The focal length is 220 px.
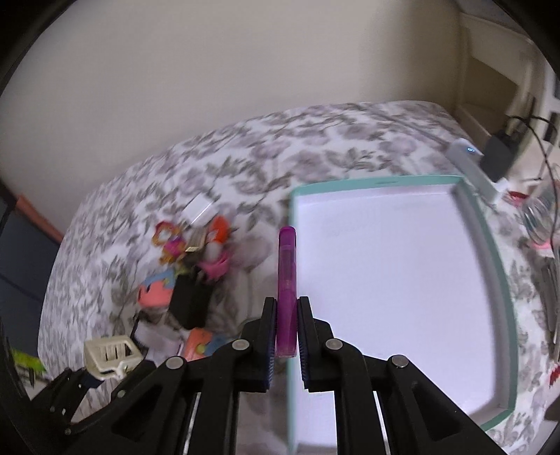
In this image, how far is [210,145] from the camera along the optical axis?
412 millimetres

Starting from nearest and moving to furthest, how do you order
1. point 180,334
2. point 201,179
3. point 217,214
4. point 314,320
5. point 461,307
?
point 314,320
point 461,307
point 180,334
point 217,214
point 201,179

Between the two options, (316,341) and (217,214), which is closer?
(316,341)

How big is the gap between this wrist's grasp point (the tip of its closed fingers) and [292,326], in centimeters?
2.1

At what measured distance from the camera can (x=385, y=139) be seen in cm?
29.6

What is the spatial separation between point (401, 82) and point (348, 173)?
33.0 centimetres

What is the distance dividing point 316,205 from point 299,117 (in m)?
0.24

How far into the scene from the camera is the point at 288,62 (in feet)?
1.08

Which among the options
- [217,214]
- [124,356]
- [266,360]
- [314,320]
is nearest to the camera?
[266,360]

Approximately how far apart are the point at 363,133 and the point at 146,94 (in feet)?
1.72

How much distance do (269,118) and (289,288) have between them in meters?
0.42

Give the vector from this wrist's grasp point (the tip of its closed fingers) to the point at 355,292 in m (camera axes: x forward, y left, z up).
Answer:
(0.070, -0.069, -0.008)

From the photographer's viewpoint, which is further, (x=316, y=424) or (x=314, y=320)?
(x=316, y=424)

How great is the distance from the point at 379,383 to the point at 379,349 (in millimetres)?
122

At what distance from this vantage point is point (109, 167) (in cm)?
53.1

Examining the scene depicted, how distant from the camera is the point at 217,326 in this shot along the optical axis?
0.720 feet

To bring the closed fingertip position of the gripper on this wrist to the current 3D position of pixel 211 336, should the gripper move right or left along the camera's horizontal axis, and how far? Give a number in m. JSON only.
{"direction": "left", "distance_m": 0.074}

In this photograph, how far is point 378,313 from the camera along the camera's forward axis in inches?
7.21

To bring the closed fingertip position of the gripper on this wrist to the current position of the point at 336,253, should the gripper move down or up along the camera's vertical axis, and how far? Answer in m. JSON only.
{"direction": "up", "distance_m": 0.029}

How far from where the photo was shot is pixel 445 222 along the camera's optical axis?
205 millimetres

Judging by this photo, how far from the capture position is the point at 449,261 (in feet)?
0.60

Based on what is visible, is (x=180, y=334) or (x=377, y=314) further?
(x=180, y=334)

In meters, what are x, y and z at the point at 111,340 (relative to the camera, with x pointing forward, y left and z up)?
(0.136, 0.158, -0.086)

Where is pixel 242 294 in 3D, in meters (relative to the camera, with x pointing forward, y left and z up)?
(0.231, 0.046, -0.053)

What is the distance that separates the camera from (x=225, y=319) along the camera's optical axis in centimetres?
22.1

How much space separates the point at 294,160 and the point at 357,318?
0.798ft

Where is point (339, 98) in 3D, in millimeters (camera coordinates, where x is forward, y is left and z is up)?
(388, -124, 331)
